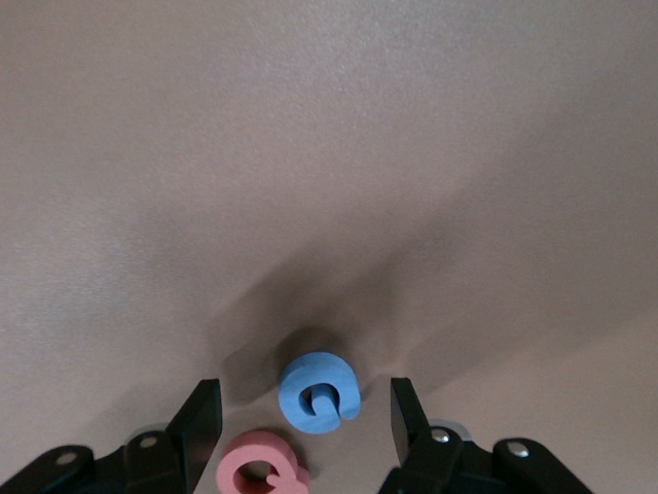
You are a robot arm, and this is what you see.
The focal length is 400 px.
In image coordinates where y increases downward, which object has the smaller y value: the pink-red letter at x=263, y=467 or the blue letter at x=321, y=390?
the blue letter
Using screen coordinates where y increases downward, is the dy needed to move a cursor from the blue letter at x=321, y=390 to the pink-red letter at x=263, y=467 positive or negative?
positive
